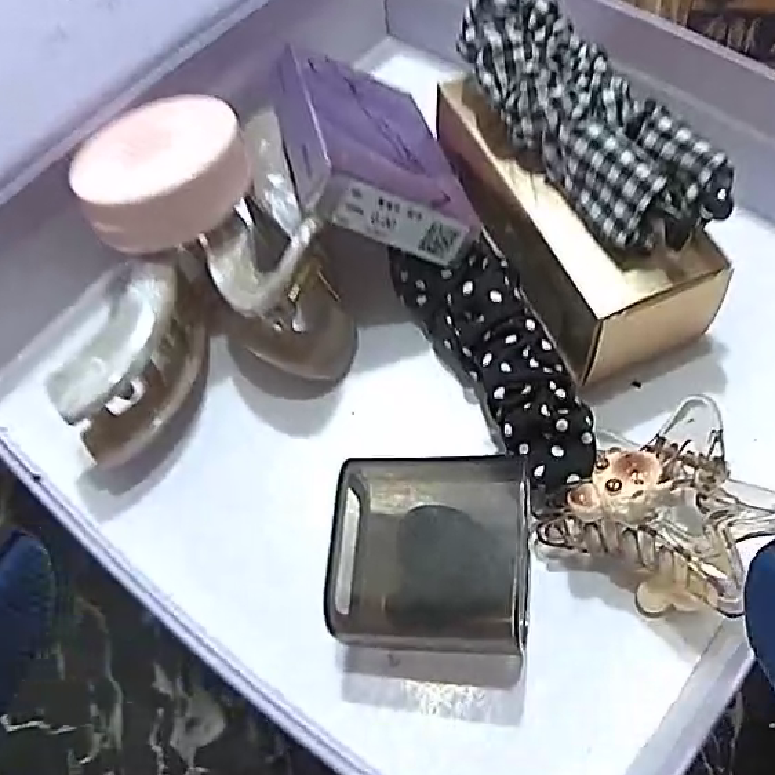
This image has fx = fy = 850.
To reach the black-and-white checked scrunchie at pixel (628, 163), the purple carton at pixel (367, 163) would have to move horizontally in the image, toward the right.
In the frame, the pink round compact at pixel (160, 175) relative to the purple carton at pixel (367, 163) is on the left.
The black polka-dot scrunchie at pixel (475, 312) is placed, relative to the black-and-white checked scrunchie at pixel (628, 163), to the left in this shot.
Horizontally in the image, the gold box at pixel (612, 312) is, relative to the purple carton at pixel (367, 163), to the right.
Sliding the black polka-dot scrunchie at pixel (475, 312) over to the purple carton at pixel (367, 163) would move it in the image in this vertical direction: up.
